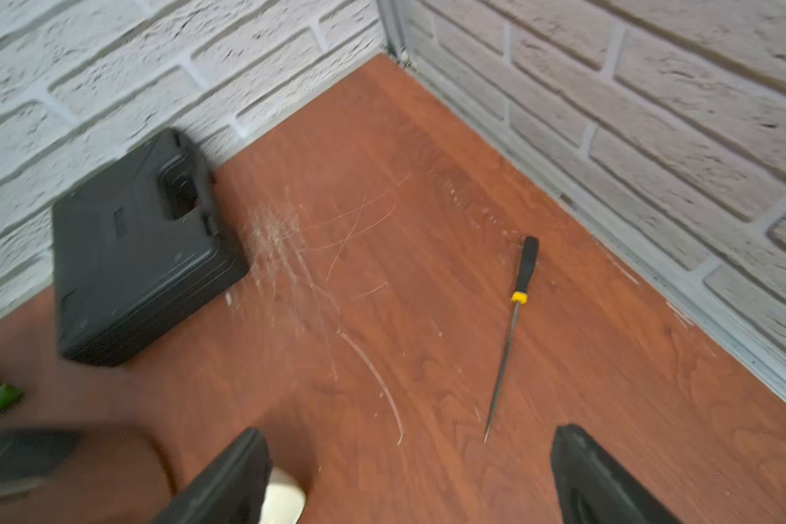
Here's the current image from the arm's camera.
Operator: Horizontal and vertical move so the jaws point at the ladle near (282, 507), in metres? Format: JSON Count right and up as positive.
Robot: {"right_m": -0.103, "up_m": -0.195}
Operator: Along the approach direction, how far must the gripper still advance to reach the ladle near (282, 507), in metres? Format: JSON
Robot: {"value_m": 0.093}
